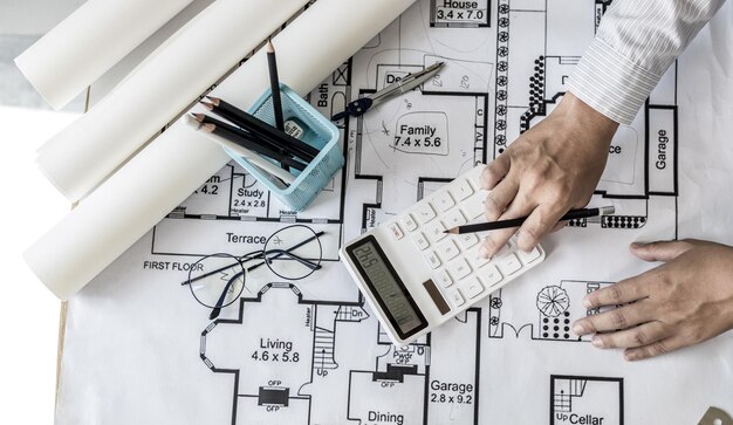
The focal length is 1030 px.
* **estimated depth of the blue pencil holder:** 0.996m
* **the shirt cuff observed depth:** 0.953m
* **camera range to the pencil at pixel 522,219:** 0.959m
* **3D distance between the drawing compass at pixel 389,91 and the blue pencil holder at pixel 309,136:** 0.092m
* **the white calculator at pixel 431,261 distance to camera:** 0.976m
